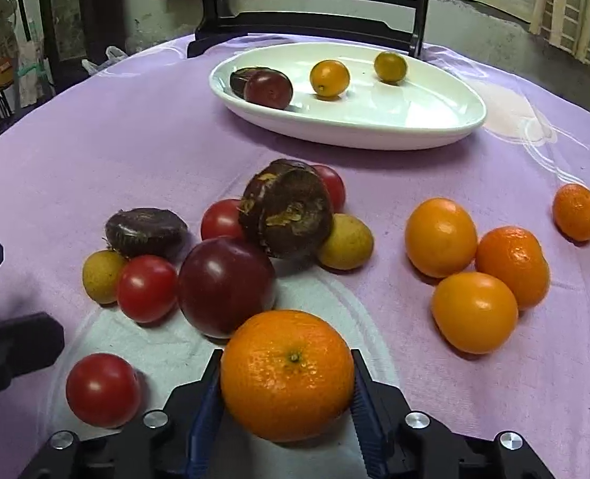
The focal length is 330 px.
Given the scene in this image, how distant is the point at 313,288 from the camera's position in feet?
0.490

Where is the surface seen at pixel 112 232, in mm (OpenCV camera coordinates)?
(-89, -5, 142)

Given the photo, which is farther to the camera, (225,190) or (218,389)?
(225,190)

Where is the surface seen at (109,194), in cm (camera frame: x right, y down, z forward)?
(-12.9, -3.4, 20.1)

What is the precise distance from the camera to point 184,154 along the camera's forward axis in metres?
0.230

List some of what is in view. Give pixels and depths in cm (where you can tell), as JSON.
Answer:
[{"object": "dark plum", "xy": [226, 286], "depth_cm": 11.3}, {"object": "white plate", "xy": [418, 120]}, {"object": "large orange", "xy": [287, 373], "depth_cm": 8.7}]

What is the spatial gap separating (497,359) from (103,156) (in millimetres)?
307

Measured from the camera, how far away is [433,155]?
9.19 inches

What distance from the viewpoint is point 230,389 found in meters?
0.090

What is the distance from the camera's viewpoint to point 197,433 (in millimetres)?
69

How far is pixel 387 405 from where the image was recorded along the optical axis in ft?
0.266

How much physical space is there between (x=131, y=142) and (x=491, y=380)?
302mm

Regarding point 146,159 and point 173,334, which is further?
point 146,159

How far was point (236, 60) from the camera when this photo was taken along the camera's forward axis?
310 millimetres

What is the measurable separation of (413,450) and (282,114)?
18.9cm

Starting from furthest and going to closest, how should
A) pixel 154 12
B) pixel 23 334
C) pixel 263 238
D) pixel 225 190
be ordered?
pixel 154 12
pixel 225 190
pixel 263 238
pixel 23 334

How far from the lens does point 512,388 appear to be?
111mm

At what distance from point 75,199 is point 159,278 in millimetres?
135
